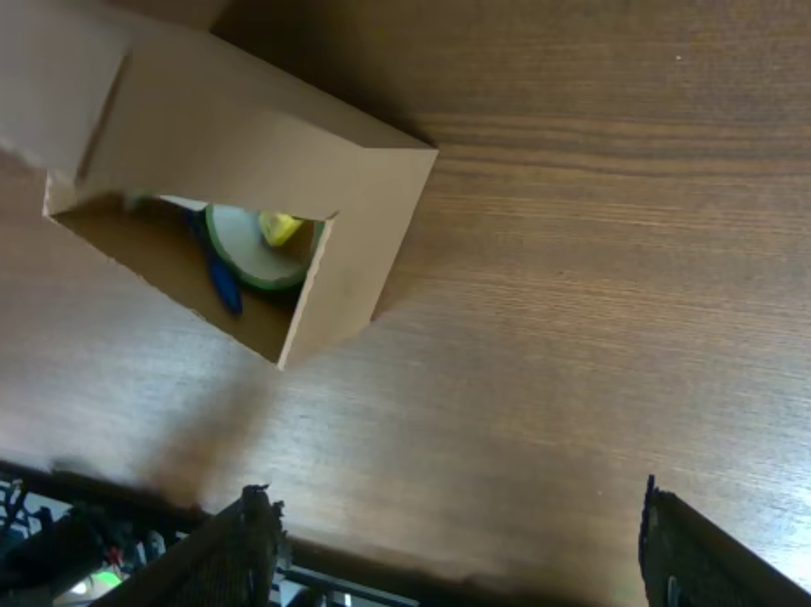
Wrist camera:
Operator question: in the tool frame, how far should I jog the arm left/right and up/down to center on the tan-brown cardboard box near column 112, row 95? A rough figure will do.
Left 9 centimeters; up 6 centimeters.
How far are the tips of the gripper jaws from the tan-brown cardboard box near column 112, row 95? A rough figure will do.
Approximately 14 centimeters.
